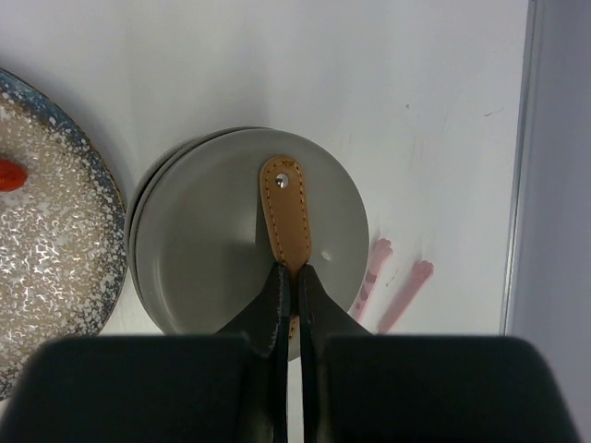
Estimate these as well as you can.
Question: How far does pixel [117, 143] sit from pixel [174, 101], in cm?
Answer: roughly 6.0 cm

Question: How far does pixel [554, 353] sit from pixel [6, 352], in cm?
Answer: roughly 63.3 cm

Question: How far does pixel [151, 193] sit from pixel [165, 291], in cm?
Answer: roughly 3.9 cm

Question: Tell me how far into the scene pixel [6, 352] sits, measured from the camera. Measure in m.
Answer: Its depth is about 0.293 m.

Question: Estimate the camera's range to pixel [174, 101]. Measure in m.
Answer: Somewhere near 0.308 m.

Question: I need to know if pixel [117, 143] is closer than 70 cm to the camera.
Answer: yes

